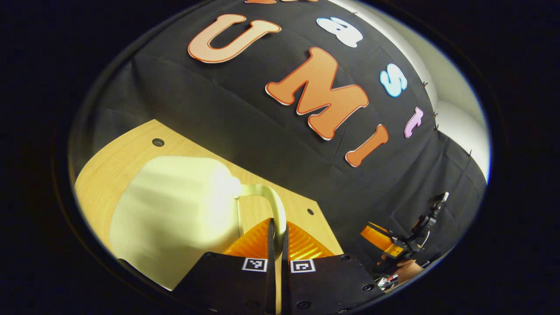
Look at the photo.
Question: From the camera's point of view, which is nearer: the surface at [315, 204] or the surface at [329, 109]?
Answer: the surface at [329, 109]

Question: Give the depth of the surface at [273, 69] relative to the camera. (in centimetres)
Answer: 42.2 cm

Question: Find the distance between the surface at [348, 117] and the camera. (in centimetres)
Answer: 59.2 cm

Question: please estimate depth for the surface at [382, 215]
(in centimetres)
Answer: 75.4 cm

